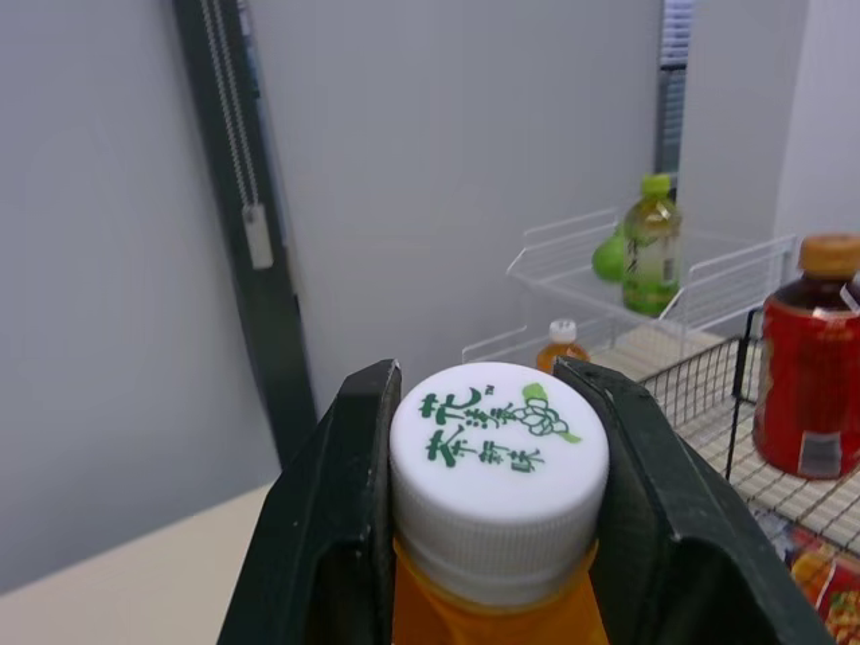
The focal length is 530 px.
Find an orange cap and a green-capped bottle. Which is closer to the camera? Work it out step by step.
Orange cap: pixel (828, 255), depth ≈ 30.6 cm
Green-capped bottle: pixel (652, 222), depth ≈ 57.9 cm
Depths: 30.6 < 57.9
Answer: orange cap
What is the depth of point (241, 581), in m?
0.057
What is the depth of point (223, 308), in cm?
68.6
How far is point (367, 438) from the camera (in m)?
0.069
